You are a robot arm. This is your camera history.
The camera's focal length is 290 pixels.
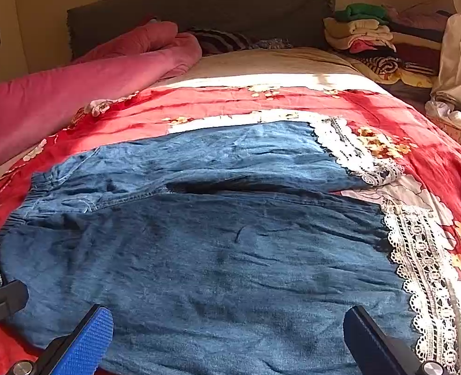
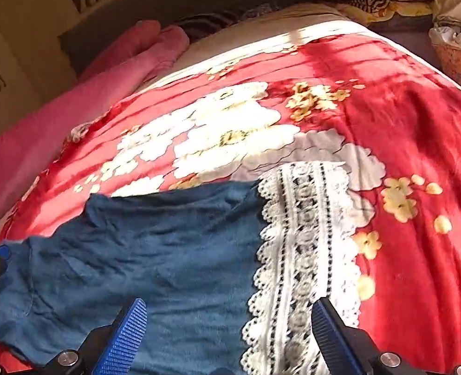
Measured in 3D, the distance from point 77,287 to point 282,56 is 604 mm.
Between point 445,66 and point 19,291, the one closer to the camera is point 19,291.
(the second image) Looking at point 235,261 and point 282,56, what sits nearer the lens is point 235,261.
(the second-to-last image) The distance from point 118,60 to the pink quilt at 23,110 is 385 mm.
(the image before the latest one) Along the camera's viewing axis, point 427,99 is 1387 mm out.
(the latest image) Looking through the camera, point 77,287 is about 256 mm away.
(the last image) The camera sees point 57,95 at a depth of 2481 mm.
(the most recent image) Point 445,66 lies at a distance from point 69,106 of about 1628 mm.
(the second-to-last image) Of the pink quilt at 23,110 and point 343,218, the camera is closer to point 343,218.
